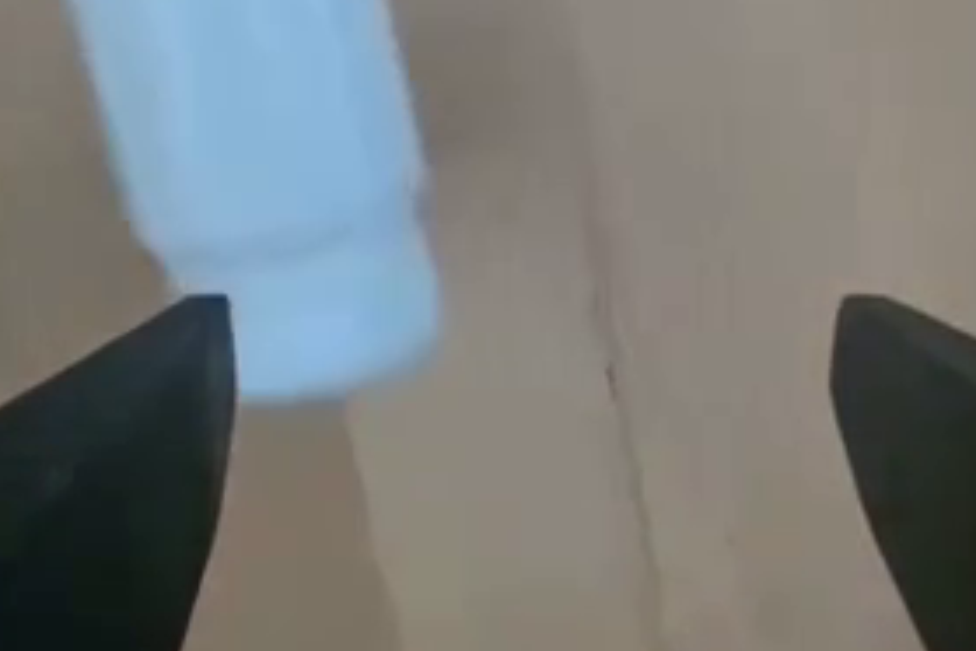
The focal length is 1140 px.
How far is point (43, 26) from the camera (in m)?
0.16
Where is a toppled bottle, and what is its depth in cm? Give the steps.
Position in the image: (239, 103)
Opposite edges: (109, 149), (404, 76)
Span in the image = √((404 − 109)² + (149 − 76)²) = 304 px
True span ≈ 4.4 cm
Distance from the camera = focal length × true span / span in the image = 1140 × 4.4 / 304 = 16.5 cm
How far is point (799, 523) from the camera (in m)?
0.20
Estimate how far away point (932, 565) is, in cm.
8.9
